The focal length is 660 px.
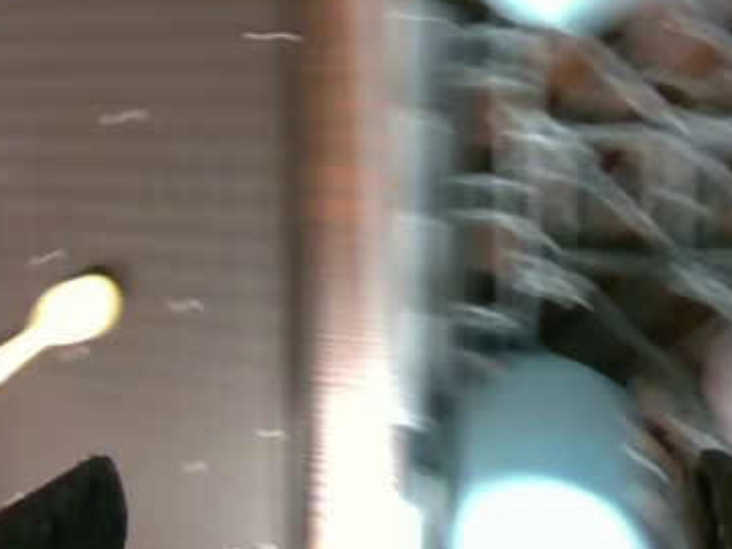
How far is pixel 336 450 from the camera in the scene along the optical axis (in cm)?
36.9

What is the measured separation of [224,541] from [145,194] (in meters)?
0.210

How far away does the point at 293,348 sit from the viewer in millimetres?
364

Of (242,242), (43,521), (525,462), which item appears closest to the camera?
(43,521)

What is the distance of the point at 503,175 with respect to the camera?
30.9cm

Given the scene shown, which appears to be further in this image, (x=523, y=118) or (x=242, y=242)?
(x=242, y=242)

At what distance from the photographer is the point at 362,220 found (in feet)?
1.126

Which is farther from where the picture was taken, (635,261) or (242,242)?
(242,242)

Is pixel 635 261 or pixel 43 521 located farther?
pixel 635 261

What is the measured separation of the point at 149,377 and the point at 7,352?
0.099 m

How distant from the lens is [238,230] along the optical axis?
14.26 inches

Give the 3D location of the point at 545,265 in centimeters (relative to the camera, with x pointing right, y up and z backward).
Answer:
(8.5, 0.4, -30.7)

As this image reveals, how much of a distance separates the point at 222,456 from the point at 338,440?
0.073 metres

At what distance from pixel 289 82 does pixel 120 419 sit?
226 millimetres

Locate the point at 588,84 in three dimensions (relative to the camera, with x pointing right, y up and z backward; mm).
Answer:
(99, 84, -288)

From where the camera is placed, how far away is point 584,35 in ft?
0.938

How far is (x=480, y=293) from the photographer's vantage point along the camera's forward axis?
0.320m

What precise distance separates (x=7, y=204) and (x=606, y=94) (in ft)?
1.138

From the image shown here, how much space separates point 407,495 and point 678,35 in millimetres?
221

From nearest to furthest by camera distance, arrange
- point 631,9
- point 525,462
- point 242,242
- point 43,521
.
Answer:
1. point 43,521
2. point 525,462
3. point 631,9
4. point 242,242

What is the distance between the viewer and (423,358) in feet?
0.826

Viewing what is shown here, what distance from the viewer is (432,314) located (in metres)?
0.258

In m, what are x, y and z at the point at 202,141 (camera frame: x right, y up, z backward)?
(-0.088, 0.072, -0.360)
